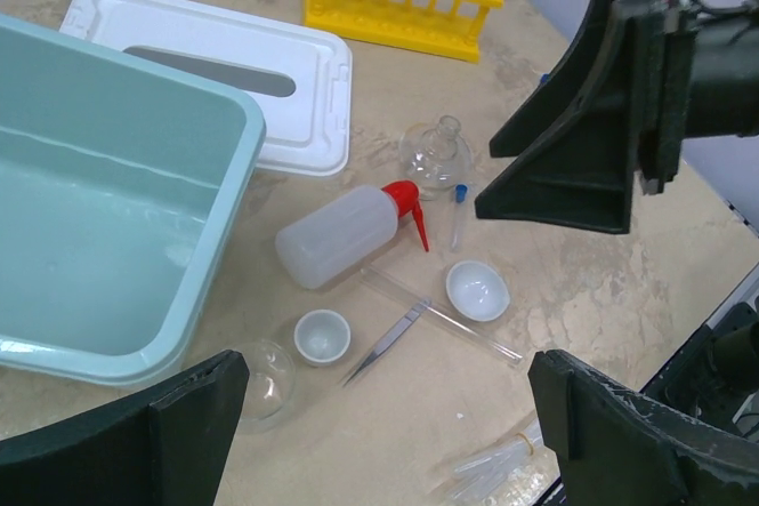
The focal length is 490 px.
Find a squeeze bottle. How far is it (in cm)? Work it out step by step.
Pixel: (334, 237)
Opposite edges: (339, 197), (360, 259)
Size in the image = sqrt((360 - 339)^2 + (259 - 197)^2) = 65 px
True size: about 5.9 cm
Depth = focal length * true size / size in the image = 490 * 5.9 / 65 = 44.5 cm
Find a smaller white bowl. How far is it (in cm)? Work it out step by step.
Pixel: (476, 288)
Opposite edges: (452, 266), (499, 314)
Size in the image = sqrt((499 - 452)^2 + (314 - 266)^2) = 67 px
True size: about 6.5 cm
Depth = focal length * true size / size in the image = 490 * 6.5 / 67 = 47.5 cm
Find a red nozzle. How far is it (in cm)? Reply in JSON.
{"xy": [402, 189], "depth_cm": 47.9}
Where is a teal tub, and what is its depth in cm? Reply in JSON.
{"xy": [96, 147], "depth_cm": 39.4}
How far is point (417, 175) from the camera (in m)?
0.504
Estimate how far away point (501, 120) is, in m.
0.630
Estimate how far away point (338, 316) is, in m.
0.405
